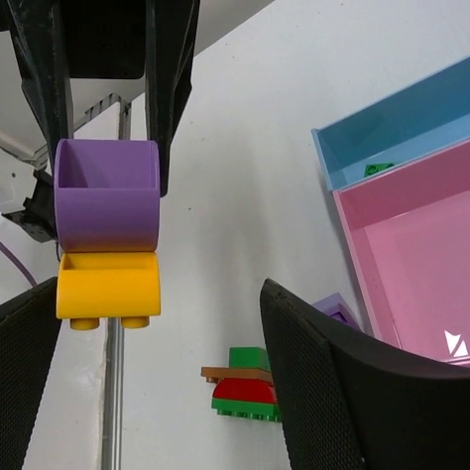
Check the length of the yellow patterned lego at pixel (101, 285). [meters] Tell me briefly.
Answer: close to 0.031 metres
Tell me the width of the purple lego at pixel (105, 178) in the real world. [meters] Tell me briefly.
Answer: Around 0.031 metres, I'd say.
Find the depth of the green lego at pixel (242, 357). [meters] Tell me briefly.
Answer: Roughly 0.369 metres from the viewpoint.
